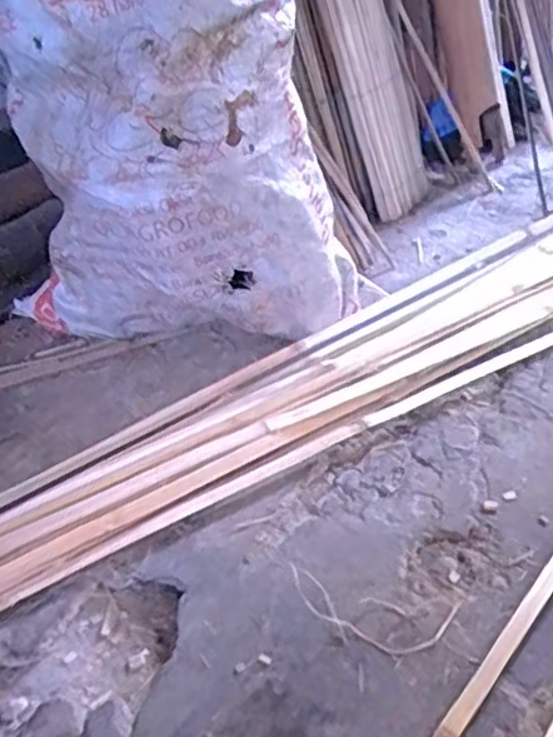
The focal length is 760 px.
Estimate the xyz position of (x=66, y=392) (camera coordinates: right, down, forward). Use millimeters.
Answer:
(-292, 32, 1064)

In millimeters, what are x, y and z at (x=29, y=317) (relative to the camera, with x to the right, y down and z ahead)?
(-391, -82, 1198)

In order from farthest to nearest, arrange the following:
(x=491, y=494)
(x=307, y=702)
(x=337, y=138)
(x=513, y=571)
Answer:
(x=337, y=138) > (x=491, y=494) > (x=513, y=571) > (x=307, y=702)

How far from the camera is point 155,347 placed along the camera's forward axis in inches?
45.11

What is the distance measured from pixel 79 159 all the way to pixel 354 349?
0.434 metres

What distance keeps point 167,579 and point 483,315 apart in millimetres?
575

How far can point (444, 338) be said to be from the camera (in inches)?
41.18

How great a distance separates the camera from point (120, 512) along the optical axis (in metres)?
0.839

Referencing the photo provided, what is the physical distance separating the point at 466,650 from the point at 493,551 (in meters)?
0.119

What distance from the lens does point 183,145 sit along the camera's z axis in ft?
2.778

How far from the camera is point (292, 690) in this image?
690 mm

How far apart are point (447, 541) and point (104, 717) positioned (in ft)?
1.209

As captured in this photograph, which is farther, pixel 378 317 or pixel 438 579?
pixel 378 317

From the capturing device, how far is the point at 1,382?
1142mm

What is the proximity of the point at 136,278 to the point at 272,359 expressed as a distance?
0.210m

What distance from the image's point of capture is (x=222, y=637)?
736 millimetres

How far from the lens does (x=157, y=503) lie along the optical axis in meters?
0.853

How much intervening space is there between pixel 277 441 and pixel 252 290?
0.699 feet

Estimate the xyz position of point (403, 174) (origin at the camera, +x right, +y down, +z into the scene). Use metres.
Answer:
(0.235, -0.359, 1.384)

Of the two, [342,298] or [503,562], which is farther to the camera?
[342,298]

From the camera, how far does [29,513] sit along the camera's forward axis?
85.1 cm

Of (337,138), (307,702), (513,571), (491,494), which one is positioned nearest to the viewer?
(307,702)

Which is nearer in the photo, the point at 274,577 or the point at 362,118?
the point at 274,577
